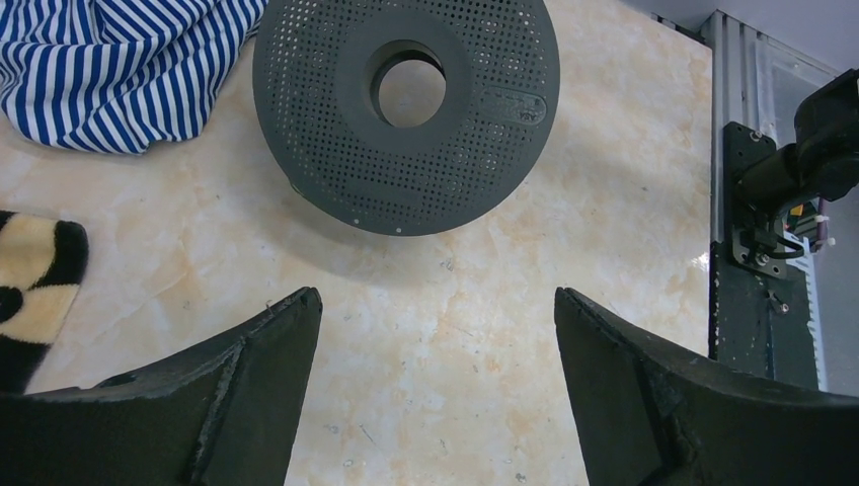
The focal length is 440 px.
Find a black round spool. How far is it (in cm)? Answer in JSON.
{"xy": [403, 181], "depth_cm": 29.0}
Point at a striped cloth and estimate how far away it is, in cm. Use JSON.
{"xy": [114, 65], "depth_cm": 31.5}
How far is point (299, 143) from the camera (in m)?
0.29
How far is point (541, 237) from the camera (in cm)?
41.0
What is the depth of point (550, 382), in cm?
36.0
